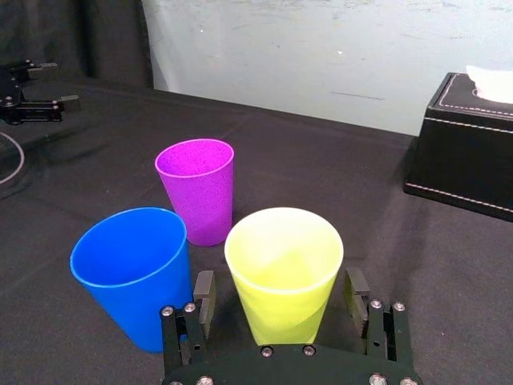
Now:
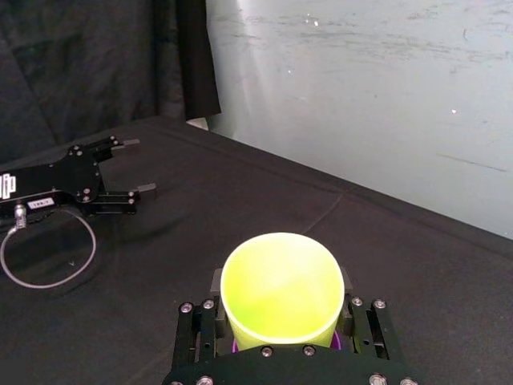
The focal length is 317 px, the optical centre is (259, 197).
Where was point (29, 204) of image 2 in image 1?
out of view
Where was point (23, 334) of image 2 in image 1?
out of view
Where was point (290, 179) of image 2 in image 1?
[206, 109]
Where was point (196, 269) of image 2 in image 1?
[125, 172]
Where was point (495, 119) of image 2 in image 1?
[370, 55]
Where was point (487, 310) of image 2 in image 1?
[354, 165]
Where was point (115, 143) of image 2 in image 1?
[32, 65]
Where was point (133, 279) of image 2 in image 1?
[66, 185]
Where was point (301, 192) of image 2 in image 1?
[216, 116]
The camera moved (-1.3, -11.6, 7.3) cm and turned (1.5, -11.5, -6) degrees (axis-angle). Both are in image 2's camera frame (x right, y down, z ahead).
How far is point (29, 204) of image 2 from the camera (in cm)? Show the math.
Match in image 1: out of view, so can't triangulate
Depth ≈ 30.6 cm
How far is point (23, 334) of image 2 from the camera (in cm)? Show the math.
Match in image 1: out of view, so can't triangulate
Depth ≈ 30.2 cm
